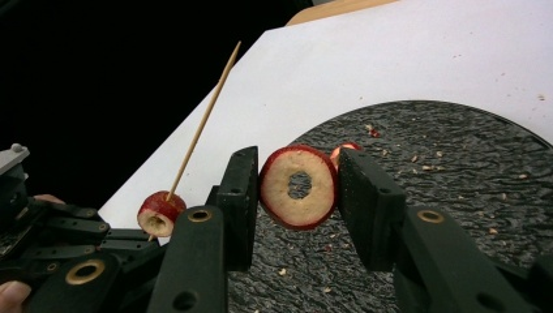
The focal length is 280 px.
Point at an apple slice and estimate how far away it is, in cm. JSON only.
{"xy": [298, 209], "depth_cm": 10.2}
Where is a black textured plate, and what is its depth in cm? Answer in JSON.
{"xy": [467, 162], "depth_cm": 16.2}
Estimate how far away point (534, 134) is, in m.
0.14
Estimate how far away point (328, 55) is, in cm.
37.2
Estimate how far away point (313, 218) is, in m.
0.10
